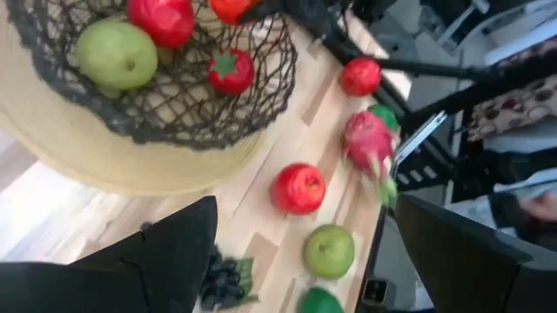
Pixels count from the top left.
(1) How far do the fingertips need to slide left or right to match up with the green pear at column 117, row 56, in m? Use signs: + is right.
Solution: -0.183
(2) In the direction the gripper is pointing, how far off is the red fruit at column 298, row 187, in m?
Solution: 0.270
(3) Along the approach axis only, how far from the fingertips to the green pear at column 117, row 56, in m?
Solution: 0.215
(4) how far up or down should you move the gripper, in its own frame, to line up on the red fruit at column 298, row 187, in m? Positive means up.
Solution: -0.120
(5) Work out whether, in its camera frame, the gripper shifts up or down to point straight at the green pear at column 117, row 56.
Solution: up
